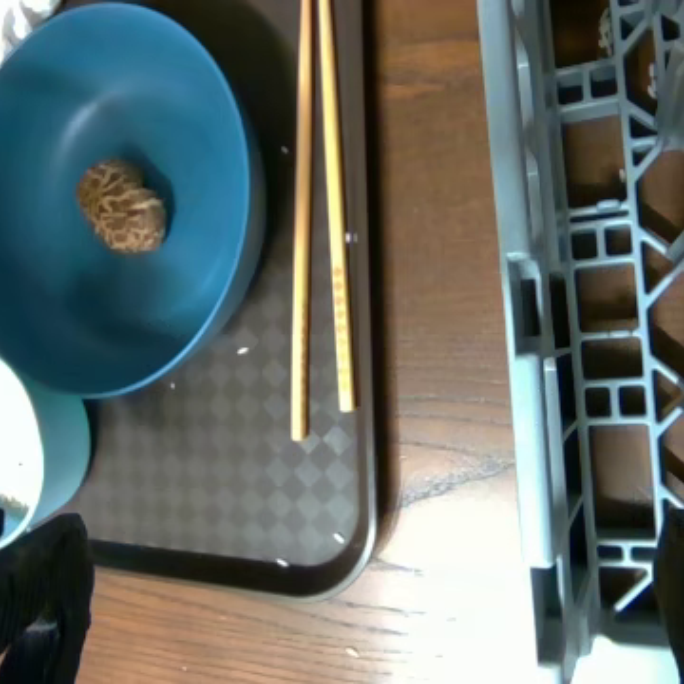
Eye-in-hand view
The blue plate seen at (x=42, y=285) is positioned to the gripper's left.
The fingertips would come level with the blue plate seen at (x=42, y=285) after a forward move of 11 inches.
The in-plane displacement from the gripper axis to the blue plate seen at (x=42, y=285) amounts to 8 inches left and 2 inches down.
